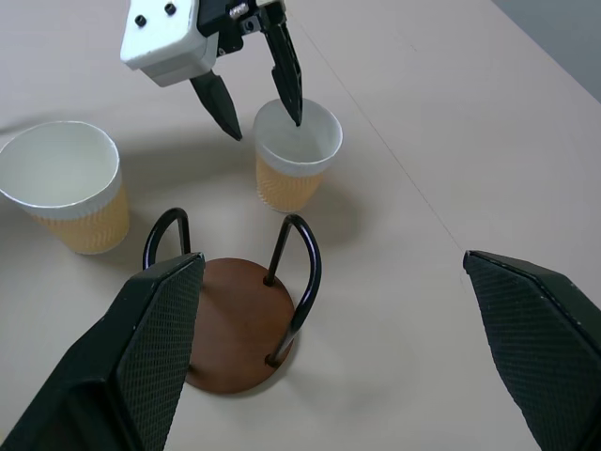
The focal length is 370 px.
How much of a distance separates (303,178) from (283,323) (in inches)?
4.54

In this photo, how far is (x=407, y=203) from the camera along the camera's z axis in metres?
0.378

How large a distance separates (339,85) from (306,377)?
1.083 ft

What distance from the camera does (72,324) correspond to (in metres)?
0.269

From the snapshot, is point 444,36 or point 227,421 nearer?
point 227,421

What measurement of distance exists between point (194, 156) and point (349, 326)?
211mm

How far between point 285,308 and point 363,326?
67 mm

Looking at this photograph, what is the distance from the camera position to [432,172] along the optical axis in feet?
1.327

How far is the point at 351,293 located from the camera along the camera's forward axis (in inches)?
12.51

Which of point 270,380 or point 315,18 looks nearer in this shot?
point 270,380

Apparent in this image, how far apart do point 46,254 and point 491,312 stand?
31.4cm

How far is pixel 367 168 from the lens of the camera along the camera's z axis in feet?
1.280

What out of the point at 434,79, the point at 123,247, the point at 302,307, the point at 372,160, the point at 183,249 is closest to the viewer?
the point at 302,307

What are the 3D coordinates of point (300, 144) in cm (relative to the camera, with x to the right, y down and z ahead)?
(0.4, -7.1, 32.6)

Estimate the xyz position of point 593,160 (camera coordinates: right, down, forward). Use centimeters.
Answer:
(38.1, -8.4, 46.7)

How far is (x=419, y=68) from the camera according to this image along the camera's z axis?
1.605 feet

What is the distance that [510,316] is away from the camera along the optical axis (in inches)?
3.23

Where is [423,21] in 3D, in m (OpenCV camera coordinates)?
(0.191, -0.305, 0.547)

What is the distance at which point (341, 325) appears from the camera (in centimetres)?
30.2

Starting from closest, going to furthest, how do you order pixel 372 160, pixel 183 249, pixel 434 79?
pixel 183 249, pixel 372 160, pixel 434 79

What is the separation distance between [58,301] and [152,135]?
170 millimetres

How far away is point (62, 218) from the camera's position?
234 millimetres

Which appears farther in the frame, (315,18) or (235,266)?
(315,18)
